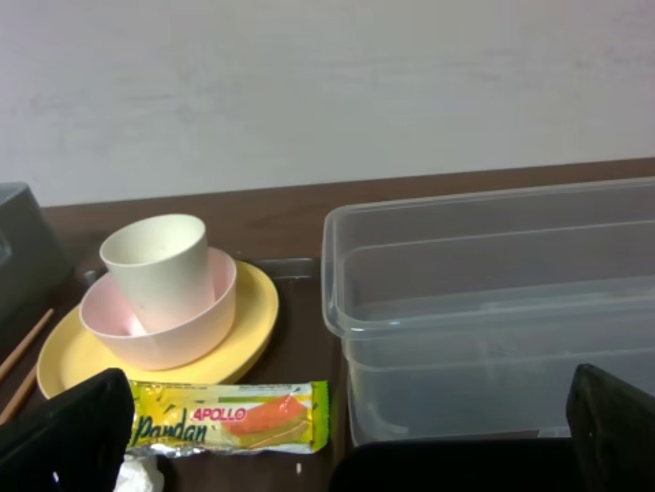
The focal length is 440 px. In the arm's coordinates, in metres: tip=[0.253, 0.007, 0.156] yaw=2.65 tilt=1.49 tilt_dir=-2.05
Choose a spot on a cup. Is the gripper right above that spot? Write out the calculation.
Cup: pixel (157, 267)
Spot straight below the gripper: below the image
Offset right in the image ≈ -0.134 m
Offset up in the image ≈ 0.184 m
Image right, in the arm's axes = (cos(yaw), sin(yaw)) = (cos(2.65), sin(2.65)) = (-0.882, 0.472)
Image up, in the arm's axes = (-sin(yaw), cos(yaw)) = (-0.472, -0.882)
Move = offset right * image right + offset up * image up = -0.134 * (-0.882, 0.472) + 0.184 * (-0.472, -0.882) = (0.031, -0.226) m
Target = tip + move = (0.253, 0.007) + (0.031, -0.226) = (0.284, -0.219) m
Distance to move = sqrt(0.031^2 + (-0.226)^2) = 0.228 m
Lined up (within 0.02 m)? 0.228 >= 0.02, so no
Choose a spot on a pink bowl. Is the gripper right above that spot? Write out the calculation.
Pink bowl: pixel (216, 321)
Spot straight below the gripper: below the image
Offset right in the image ≈ -0.110 m
Offset up in the image ≈ 0.190 m
Image right, in the arm's axes = (cos(yaw), sin(yaw)) = (cos(2.65), sin(2.65)) = (-0.882, 0.472)
Image up, in the arm's axes = (-sin(yaw), cos(yaw)) = (-0.472, -0.882)
Move = offset right * image right + offset up * image up = -0.110 * (-0.882, 0.472) + 0.190 * (-0.472, -0.882) = (0.007, -0.220) m
Target = tip + move = (0.253, 0.007) + (0.007, -0.220) = (0.260, -0.213) m
Distance to move = sqrt(0.007^2 + (-0.220)^2) = 0.220 m
Lined up (within 0.02 m)? 0.220 >= 0.02, so no
